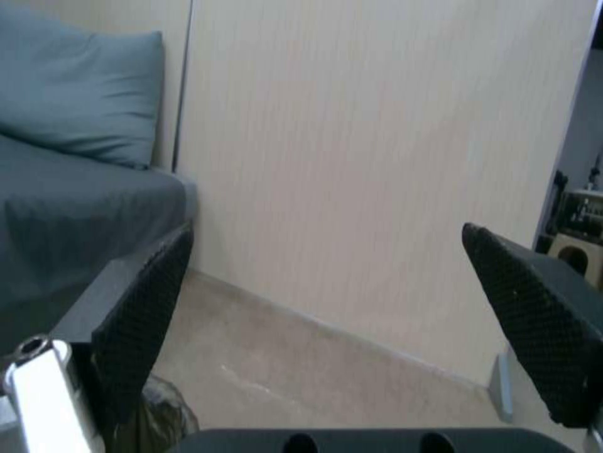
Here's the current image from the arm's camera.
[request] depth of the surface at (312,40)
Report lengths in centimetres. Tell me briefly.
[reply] About 111.0 cm.
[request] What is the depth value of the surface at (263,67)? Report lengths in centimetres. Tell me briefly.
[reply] Estimated at 117.2 cm.
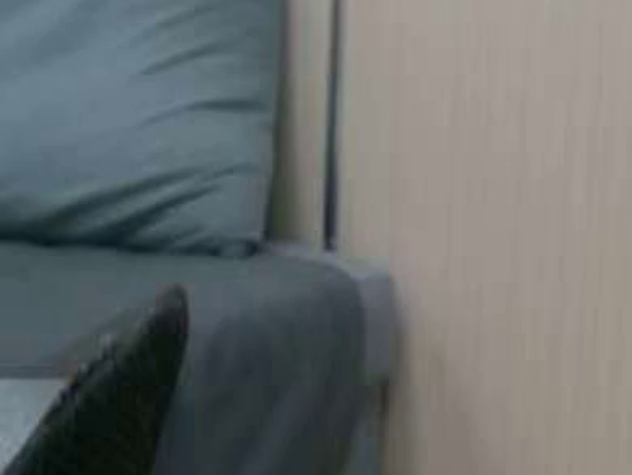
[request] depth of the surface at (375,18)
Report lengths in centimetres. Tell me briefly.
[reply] About 113.4 cm.
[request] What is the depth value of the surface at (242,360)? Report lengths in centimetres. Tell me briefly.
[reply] Estimated at 83.8 cm.
